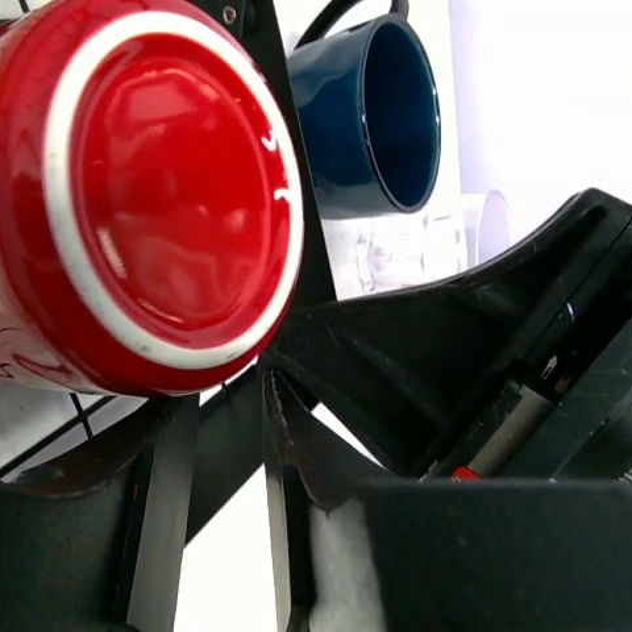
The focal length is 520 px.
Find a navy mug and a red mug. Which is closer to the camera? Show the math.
Navy mug: at (352, 66), depth ≈ 21.1 cm
Red mug: at (65, 211), depth ≈ 8.0 cm
Compare the depths: 8.0 < 21.1
Closer to the camera: red mug
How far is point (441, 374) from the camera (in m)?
0.16
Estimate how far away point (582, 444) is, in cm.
12.9
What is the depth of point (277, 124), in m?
0.12
